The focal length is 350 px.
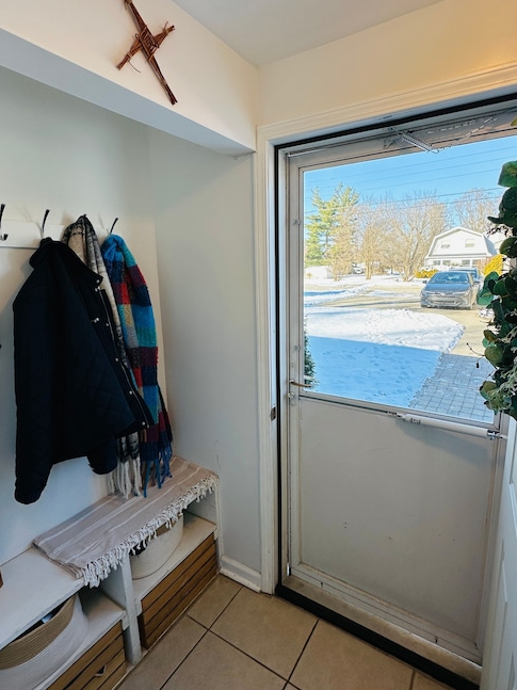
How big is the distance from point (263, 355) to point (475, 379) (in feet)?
2.64

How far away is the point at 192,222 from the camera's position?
62.7 inches

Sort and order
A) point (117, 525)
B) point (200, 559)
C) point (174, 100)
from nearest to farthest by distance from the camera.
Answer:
point (174, 100)
point (117, 525)
point (200, 559)

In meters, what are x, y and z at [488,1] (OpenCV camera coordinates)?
(0.64, -0.96, 0.95)

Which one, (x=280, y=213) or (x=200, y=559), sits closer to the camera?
(x=280, y=213)

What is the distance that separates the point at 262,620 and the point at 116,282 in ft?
5.45

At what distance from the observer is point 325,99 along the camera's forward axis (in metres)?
1.22

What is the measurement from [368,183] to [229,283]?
68 cm

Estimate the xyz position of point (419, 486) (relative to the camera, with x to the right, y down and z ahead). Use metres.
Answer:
(0.64, 0.56, 1.43)

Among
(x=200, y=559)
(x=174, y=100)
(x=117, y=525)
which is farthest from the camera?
(x=200, y=559)

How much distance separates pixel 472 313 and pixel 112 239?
142cm

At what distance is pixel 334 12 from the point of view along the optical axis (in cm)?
105

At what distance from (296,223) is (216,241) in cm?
36

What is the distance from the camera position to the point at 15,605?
3.89ft

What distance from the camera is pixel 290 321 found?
1598mm

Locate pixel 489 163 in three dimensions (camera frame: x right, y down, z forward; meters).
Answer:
(0.75, -0.59, 1.13)

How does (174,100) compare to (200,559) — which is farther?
(200,559)

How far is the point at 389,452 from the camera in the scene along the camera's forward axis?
147cm

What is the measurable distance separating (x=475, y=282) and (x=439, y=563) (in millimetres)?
1123

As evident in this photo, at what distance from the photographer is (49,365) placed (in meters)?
1.23

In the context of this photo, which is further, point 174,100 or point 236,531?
point 236,531

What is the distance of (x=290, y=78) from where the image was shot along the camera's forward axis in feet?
4.21

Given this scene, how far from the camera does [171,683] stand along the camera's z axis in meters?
1.43
